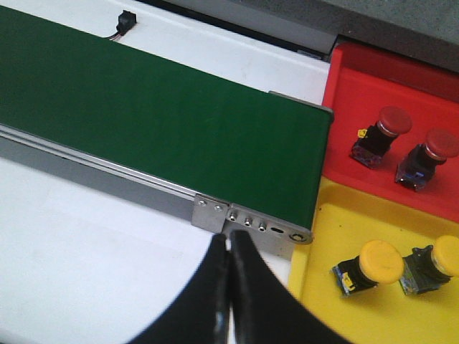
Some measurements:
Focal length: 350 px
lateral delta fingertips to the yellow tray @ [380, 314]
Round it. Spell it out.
Six inches to the right
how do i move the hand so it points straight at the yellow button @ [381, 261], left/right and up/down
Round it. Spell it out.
Five inches to the right / four inches down
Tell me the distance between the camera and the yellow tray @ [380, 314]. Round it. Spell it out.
Fourteen inches
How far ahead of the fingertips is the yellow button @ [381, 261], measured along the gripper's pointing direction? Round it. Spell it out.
Six inches
